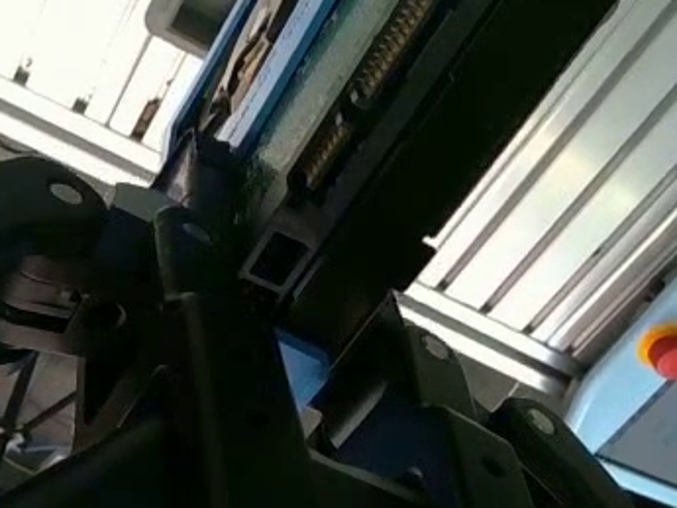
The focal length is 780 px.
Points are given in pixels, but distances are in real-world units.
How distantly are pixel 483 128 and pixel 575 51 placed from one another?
0.050 ft

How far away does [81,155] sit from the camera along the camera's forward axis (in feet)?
1.610

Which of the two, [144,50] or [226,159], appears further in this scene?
[144,50]

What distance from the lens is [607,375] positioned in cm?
58.0

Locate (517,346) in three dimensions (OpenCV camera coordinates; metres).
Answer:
(0.132, 0.070, 0.609)

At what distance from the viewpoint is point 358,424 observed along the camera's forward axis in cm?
12.5

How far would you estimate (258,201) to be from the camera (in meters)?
0.127

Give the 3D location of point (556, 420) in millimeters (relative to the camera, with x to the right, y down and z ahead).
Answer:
(33, 26, 127)

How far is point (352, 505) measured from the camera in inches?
3.45

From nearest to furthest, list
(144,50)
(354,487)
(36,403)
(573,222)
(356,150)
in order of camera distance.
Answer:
(354,487), (356,150), (144,50), (573,222), (36,403)

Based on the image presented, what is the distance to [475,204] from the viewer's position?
1.780 feet

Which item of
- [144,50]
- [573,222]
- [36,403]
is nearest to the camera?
[144,50]

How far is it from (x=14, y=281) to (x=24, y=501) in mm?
42

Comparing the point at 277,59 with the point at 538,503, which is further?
the point at 277,59

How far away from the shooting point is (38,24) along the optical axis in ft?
1.472

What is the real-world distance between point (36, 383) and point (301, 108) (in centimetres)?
162.8

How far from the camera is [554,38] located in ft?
0.353

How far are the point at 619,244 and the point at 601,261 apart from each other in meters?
0.017

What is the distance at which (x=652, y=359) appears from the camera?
1.828ft

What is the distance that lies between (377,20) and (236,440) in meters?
0.066

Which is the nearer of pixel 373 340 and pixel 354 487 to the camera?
pixel 354 487

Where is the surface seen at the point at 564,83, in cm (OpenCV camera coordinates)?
(13.7, -10.5, 50.4)
